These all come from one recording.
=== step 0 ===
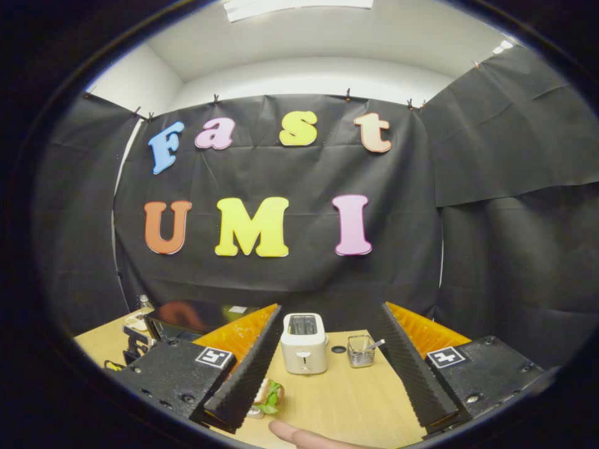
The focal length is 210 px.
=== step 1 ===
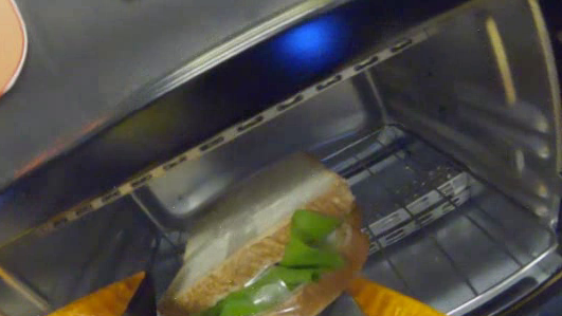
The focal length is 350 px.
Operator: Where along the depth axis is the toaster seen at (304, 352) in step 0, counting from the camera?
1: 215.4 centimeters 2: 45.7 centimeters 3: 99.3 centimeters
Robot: 2
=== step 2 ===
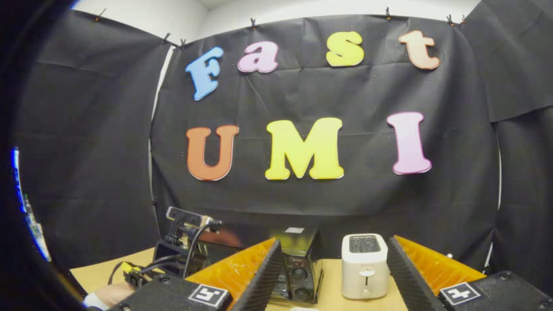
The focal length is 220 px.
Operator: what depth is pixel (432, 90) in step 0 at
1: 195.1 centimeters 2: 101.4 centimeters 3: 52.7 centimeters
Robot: 2
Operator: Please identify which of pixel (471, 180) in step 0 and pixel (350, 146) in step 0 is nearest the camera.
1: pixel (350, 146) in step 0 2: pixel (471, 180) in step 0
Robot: 2
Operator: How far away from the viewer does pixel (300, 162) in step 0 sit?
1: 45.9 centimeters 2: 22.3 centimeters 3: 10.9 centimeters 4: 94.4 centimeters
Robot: 4
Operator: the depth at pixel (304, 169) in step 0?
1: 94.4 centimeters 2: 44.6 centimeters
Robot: 1
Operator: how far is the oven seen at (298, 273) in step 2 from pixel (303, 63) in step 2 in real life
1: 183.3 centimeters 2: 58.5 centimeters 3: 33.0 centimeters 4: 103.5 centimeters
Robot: 4
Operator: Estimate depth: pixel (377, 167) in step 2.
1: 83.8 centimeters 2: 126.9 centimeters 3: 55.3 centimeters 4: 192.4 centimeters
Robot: 1
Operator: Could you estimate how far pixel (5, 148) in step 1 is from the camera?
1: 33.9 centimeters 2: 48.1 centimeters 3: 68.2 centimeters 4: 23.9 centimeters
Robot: 2
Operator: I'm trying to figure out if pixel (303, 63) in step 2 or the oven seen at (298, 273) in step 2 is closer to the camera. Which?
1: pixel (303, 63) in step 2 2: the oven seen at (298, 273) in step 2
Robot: 2
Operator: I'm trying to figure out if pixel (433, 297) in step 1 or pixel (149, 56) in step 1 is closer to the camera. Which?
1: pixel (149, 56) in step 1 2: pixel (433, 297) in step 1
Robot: 2
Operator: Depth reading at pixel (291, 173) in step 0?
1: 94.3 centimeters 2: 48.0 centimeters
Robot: 1
